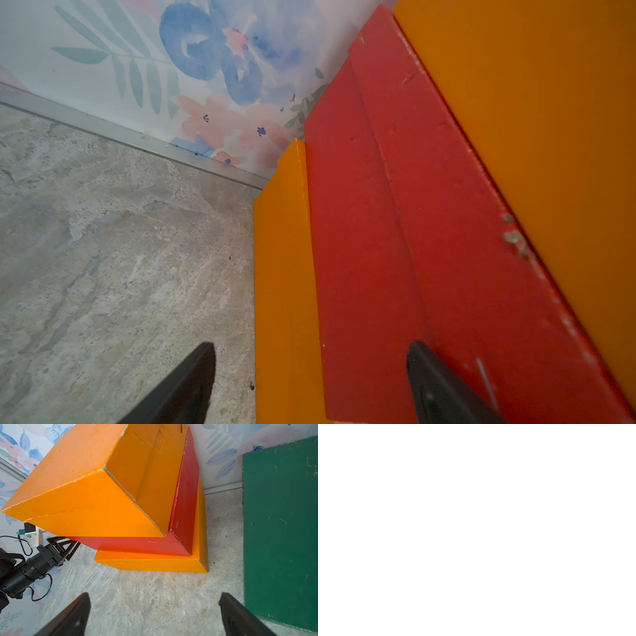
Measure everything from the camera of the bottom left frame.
[request] Estimate the left/right move needed to align the gripper with the green box at x=298, y=528.
[reply] right 0.230 metres
[request] What distance along the pointing axis separates the jaws from the green box at x=298, y=528?
[reply] 0.134 metres
